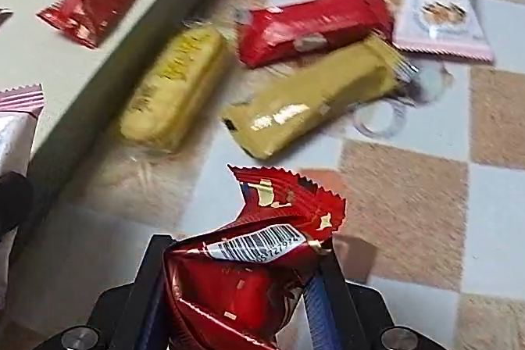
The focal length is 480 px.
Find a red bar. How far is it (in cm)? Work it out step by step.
Pixel: (313, 24)
Edges: (237, 42), (388, 8)
Apparent span = sqrt((388 - 237)^2 + (42 - 8)^2) = 155 px
True span ≈ 8.8 cm
Depth = focal length * true span / apparent span = 480 * 8.8 / 155 = 27.3 cm
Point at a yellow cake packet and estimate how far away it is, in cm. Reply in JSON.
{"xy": [173, 87], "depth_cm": 23.5}
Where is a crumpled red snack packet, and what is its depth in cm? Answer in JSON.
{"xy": [243, 286], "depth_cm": 9.6}
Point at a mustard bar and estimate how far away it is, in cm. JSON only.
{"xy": [313, 94], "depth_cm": 22.8}
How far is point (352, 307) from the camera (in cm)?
8.6
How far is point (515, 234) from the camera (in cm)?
18.8
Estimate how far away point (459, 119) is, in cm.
22.9
